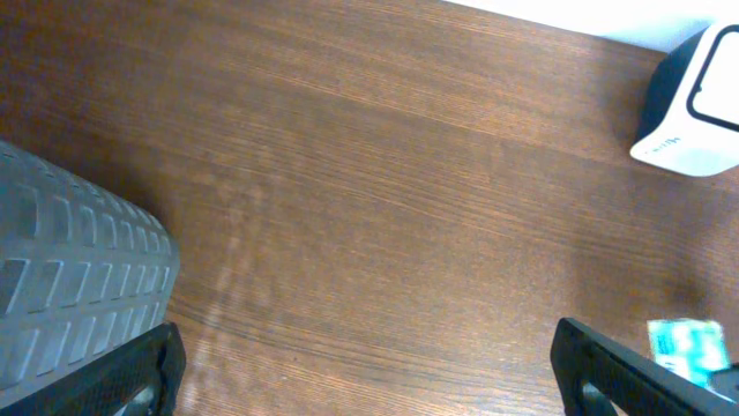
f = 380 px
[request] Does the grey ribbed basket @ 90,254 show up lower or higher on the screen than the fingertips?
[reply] The grey ribbed basket @ 90,254 is higher in the shot.
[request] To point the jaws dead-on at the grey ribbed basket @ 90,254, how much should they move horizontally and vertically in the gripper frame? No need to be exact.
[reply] In the gripper's frame, pointing the fingers straight at the grey ribbed basket @ 90,254 calls for a shift of 17 cm left and 5 cm down.
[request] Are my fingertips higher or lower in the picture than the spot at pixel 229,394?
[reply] The fingertips are higher in the picture.
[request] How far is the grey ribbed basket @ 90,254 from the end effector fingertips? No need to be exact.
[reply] The straight-line distance between the gripper tips and the grey ribbed basket @ 90,254 is 21 cm.
